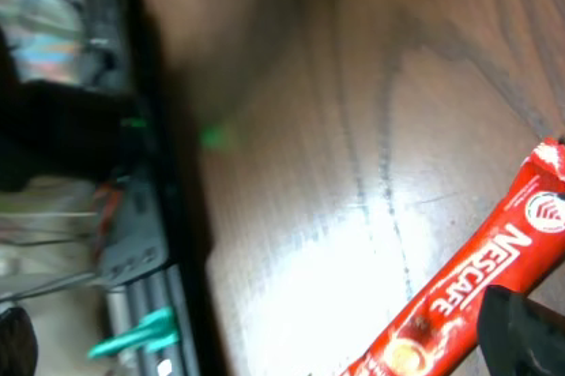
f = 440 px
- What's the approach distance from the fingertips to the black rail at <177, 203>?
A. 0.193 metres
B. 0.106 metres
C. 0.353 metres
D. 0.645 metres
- A
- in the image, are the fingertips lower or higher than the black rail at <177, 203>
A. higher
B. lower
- B
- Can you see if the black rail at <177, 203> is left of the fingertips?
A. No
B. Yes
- B
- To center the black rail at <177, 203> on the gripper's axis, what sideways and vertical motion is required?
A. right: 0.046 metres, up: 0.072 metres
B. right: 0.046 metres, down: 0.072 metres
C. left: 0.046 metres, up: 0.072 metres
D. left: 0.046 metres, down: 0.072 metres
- D
